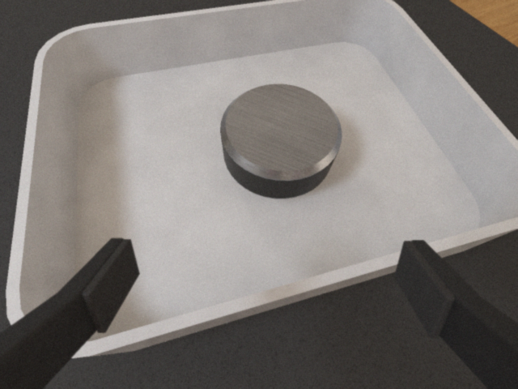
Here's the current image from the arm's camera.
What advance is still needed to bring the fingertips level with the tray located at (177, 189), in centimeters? 11.6 centimeters.
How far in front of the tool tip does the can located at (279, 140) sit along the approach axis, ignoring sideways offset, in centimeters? 11.4 centimeters.
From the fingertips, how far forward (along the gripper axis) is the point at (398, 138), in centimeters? 16.5 centimeters.
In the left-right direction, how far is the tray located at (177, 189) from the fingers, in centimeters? 6.5 centimeters to the left.
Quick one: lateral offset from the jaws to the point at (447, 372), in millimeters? 105 millimeters to the right.
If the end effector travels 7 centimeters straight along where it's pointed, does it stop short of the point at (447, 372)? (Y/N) N.
